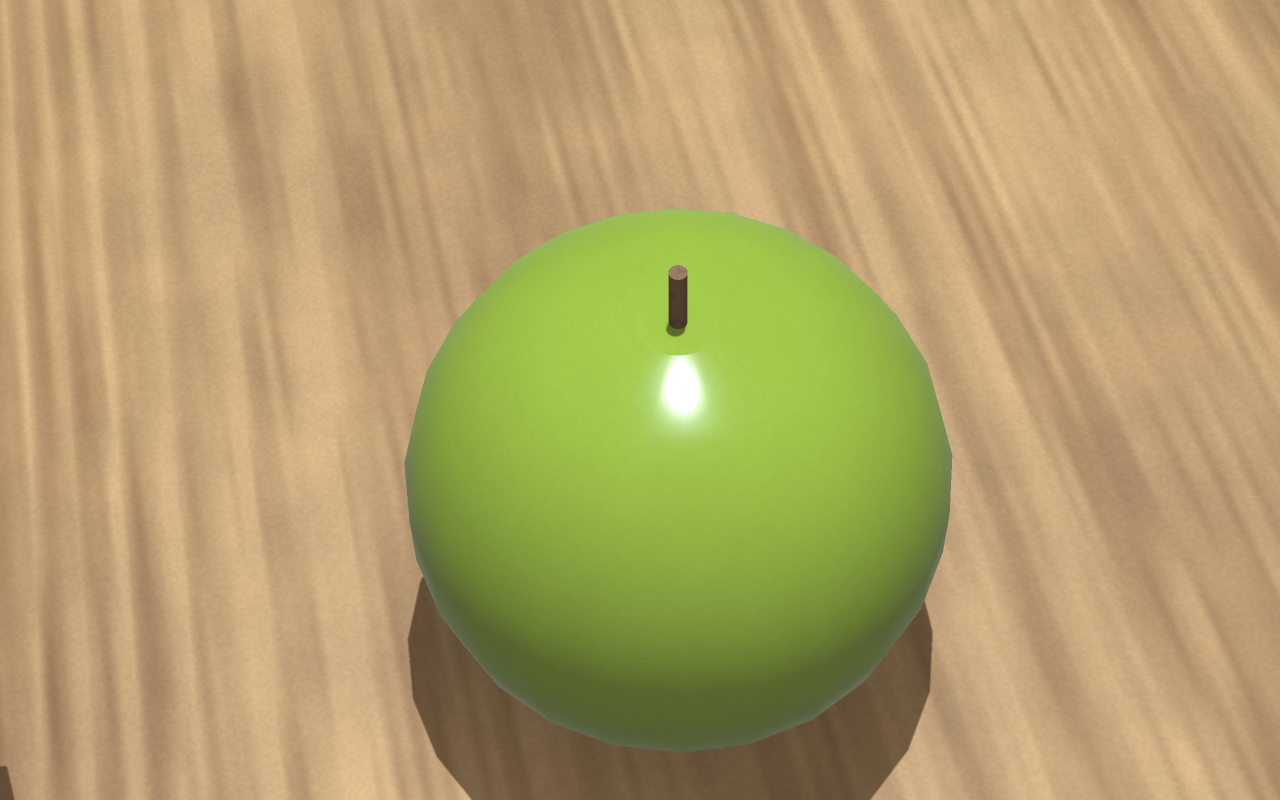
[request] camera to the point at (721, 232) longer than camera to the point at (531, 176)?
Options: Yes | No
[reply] No
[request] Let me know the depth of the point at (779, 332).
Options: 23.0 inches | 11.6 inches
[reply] 11.6 inches
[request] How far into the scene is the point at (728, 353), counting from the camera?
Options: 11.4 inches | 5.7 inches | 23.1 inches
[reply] 11.4 inches
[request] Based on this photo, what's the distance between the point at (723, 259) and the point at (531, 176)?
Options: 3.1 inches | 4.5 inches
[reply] 4.5 inches
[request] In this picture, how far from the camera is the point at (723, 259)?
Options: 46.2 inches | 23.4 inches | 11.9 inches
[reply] 11.9 inches
